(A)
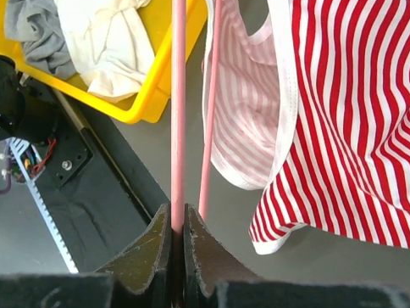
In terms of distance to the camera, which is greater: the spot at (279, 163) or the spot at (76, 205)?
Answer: spot at (76, 205)
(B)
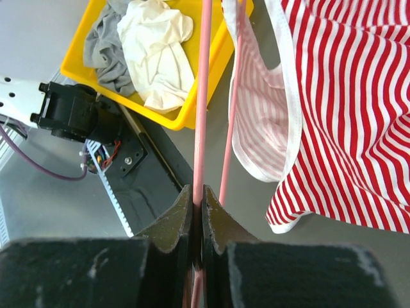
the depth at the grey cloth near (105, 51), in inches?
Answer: 20.0
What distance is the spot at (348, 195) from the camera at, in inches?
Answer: 10.0
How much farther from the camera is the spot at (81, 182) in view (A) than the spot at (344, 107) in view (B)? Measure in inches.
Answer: 7.6
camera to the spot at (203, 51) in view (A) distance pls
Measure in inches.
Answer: 15.8
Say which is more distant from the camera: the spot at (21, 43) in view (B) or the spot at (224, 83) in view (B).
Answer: spot at (21, 43) in view (B)
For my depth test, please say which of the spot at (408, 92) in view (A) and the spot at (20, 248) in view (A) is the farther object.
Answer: spot at (20, 248) in view (A)
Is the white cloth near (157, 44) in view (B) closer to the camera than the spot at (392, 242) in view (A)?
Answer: no
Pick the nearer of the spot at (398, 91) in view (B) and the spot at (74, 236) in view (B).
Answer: spot at (398, 91) in view (B)
